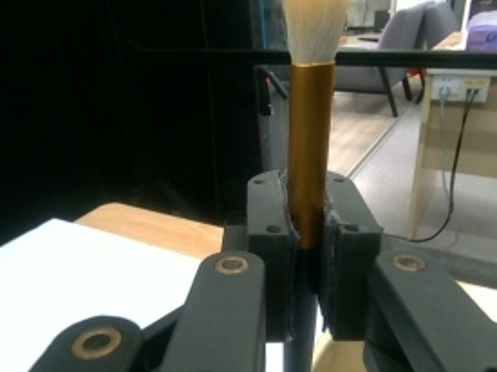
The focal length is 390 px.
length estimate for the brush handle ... 4.4 cm
